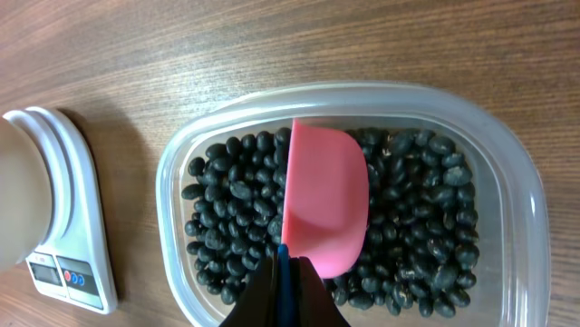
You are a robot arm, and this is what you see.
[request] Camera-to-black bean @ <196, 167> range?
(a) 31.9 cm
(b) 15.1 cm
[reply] b
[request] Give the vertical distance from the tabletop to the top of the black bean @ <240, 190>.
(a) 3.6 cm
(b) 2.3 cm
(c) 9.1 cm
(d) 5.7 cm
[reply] d
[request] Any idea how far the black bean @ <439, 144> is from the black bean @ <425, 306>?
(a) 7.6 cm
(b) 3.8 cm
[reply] a
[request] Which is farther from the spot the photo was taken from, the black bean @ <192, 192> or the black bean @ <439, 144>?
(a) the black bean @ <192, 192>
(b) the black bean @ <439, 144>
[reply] a
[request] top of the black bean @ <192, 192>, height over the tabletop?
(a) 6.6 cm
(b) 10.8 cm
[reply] a
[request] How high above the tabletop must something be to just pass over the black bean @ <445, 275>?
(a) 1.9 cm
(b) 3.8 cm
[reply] b
